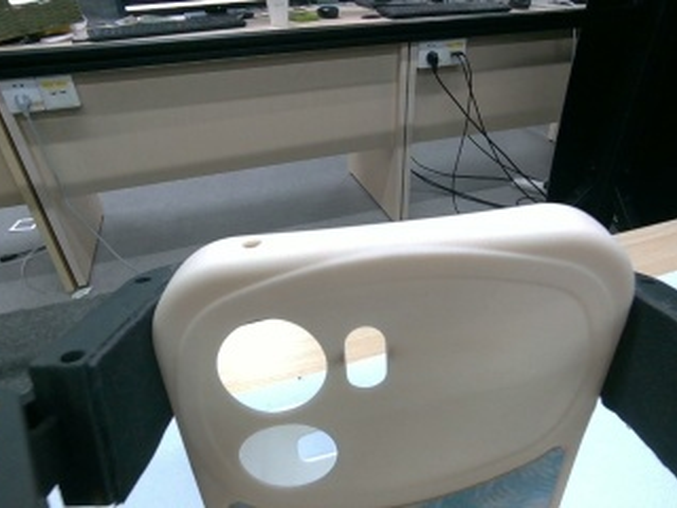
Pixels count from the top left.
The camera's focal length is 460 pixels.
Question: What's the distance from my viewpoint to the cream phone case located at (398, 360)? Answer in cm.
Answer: 7.9 cm

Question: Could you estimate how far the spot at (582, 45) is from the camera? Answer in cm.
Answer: 115.7 cm

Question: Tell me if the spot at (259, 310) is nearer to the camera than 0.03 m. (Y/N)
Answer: N

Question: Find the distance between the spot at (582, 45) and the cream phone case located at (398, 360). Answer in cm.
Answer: 136.0 cm

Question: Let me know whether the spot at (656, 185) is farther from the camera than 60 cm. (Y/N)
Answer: Y

